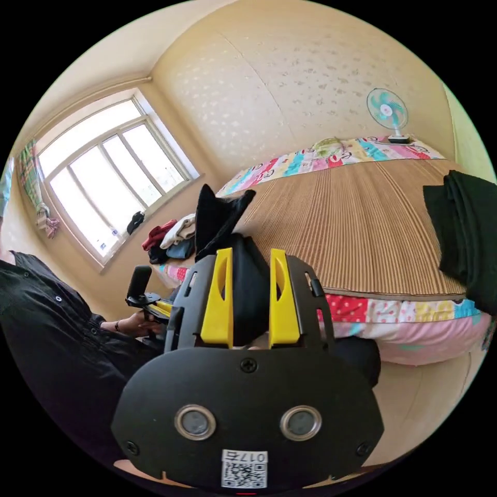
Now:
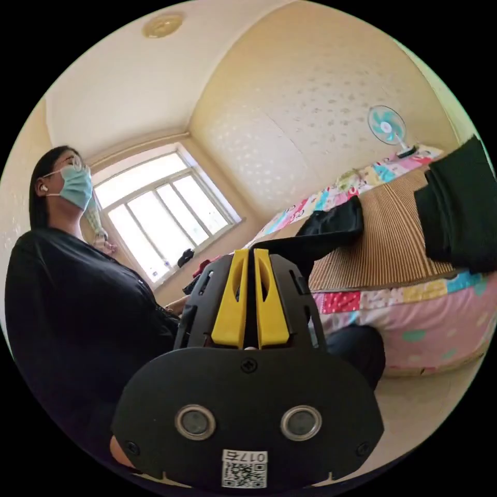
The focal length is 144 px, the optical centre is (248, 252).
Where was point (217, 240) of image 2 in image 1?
[170, 200]
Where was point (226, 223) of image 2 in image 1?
[182, 180]
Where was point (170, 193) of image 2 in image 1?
[118, 147]
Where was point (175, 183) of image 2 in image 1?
[125, 134]
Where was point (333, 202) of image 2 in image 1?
[309, 166]
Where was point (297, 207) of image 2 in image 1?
[265, 166]
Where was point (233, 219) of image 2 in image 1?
[190, 174]
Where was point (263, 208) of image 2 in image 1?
[225, 164]
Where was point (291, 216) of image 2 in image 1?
[257, 175]
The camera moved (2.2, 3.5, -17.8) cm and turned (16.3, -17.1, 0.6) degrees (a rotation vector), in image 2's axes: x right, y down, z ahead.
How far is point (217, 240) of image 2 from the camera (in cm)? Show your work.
In image 1: (170, 200)
Lens distortion: too large to triangulate
Estimated depth ≈ 217.4 cm
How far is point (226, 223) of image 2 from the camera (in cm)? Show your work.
In image 1: (182, 180)
Lens distortion: too large to triangulate
Estimated depth ≈ 257.7 cm
